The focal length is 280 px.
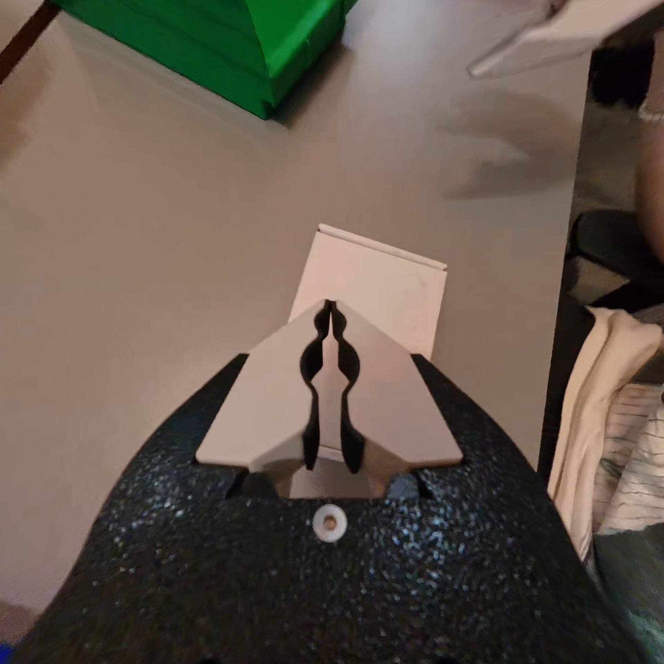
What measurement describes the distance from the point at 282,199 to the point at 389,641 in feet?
0.974

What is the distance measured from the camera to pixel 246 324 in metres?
0.243

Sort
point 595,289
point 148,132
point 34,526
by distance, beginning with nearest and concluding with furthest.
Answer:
point 34,526 < point 148,132 < point 595,289

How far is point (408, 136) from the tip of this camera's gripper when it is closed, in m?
0.264

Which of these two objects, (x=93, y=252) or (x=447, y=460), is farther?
(x=93, y=252)

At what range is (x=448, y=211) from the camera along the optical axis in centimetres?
29.0

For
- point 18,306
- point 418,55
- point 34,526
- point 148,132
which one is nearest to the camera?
point 34,526

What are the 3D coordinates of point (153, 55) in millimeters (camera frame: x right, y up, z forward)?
(-181, 280, 283)

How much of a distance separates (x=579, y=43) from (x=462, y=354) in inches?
8.14

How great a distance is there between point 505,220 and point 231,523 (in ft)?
1.151

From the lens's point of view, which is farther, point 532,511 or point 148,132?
point 148,132

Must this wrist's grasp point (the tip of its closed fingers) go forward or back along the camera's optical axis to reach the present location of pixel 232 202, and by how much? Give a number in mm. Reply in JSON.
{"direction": "forward", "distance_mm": 114}

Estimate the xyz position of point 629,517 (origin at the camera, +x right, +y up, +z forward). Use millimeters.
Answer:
(262, -163, 245)

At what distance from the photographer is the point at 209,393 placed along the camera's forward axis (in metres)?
0.081

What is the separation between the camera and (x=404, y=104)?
31.4 cm

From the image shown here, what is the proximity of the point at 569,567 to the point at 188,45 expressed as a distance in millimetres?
398

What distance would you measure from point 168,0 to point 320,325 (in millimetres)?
303

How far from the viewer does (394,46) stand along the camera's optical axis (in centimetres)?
33.1

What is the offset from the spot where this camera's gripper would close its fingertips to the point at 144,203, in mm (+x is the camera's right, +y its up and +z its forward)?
(-173, 104, 104)

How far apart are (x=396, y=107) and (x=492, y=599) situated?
400 millimetres

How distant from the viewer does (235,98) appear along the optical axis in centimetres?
28.2

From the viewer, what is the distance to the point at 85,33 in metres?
0.288

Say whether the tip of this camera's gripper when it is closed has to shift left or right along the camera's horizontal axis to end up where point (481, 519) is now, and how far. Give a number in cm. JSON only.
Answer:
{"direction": "right", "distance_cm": 2.9}

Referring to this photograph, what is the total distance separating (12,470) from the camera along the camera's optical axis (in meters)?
0.201

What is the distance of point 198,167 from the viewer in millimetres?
270

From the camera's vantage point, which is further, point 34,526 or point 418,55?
point 418,55

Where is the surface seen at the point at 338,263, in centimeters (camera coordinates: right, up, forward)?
(0.5, 5.0, 20.6)
